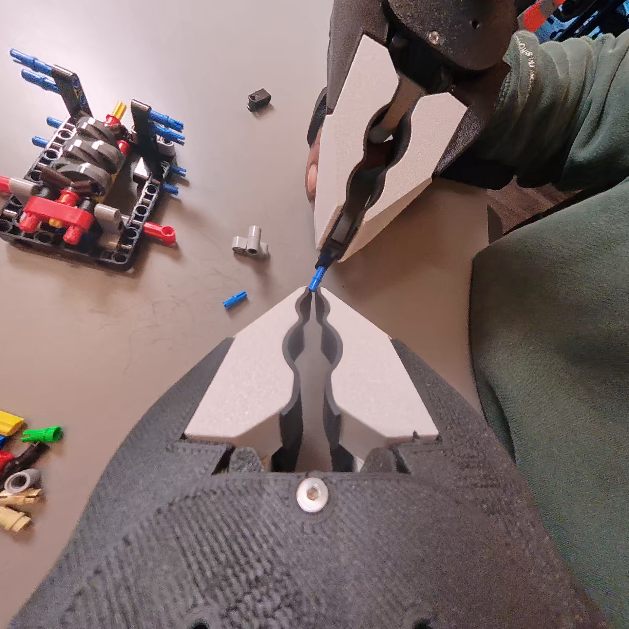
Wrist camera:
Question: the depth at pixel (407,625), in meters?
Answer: 0.037 m

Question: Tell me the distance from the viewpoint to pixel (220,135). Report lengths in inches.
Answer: 7.8 in

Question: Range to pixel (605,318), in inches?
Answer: 7.0 in

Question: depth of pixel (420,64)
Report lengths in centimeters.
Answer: 13.9 cm

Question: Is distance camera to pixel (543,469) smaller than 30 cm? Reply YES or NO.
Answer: YES

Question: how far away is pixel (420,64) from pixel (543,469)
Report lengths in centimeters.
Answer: 25.4 cm

